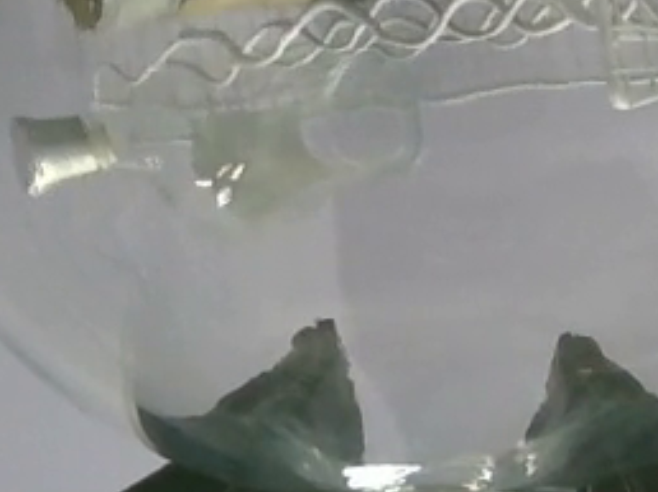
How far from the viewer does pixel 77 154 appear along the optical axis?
0.083 meters

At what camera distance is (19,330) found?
98 mm

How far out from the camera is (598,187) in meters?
0.077

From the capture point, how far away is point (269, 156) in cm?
7.8

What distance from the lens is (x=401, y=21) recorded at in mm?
71

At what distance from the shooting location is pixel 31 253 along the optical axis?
0.091 meters

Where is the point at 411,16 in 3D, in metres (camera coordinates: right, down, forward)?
(0.006, -0.016, 0.071)

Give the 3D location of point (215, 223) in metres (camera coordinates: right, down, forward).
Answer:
(-0.009, -0.002, 0.081)

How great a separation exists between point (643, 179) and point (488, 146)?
0.044 ft

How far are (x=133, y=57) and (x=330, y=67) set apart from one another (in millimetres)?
15

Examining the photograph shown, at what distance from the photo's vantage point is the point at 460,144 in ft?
0.246

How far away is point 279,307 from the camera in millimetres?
83

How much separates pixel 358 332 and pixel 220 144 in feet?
0.061

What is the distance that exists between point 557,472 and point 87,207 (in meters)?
0.047

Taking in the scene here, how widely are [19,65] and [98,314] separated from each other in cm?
2.2

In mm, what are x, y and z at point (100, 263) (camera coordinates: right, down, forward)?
(-19, 1, 88)

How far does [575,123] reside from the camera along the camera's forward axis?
0.074 m

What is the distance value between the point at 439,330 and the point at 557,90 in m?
0.022
